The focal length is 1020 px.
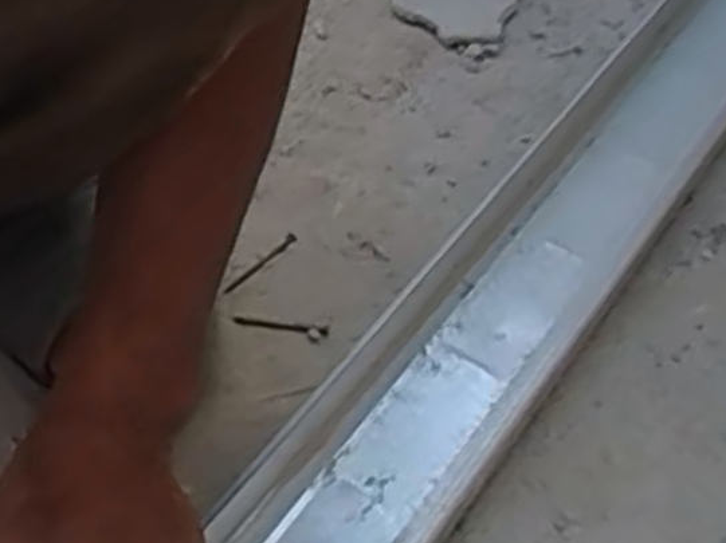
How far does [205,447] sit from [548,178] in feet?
0.82

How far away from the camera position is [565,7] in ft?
2.27

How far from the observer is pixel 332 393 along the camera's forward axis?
0.48 m

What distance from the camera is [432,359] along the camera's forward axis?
49.8cm

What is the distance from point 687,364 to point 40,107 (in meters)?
0.37

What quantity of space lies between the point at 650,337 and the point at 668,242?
71 mm

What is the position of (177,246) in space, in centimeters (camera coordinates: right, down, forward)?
(-6.7, -0.9, 36.5)

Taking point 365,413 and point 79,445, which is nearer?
point 79,445

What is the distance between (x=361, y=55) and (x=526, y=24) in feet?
0.38

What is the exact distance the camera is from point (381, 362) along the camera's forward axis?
50.0 centimetres

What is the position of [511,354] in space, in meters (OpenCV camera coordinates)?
(0.070, 0.039, 0.499)

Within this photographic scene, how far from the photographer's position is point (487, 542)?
447 mm

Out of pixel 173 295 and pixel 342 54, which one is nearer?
pixel 173 295

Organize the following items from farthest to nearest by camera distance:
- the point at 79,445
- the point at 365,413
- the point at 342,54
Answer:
the point at 342,54 → the point at 365,413 → the point at 79,445

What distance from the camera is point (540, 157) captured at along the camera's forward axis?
1.984 feet

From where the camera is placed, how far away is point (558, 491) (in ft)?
1.52

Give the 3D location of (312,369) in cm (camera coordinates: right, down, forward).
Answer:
(-2.6, 4.7, 49.7)

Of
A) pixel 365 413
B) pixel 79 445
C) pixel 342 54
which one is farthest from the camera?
pixel 342 54

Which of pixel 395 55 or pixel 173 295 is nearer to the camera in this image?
pixel 173 295

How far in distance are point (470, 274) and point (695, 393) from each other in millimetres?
120

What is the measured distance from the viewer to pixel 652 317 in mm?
531

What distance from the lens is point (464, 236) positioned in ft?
1.85

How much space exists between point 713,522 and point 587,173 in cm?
20.6
